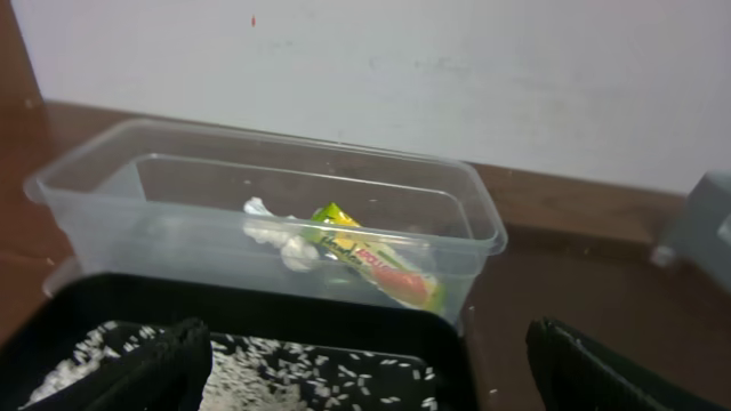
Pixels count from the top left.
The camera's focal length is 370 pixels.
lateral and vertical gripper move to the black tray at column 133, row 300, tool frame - left: 0.17 m / down: 0.11 m
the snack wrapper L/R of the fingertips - right
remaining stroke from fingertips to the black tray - 0.14 m
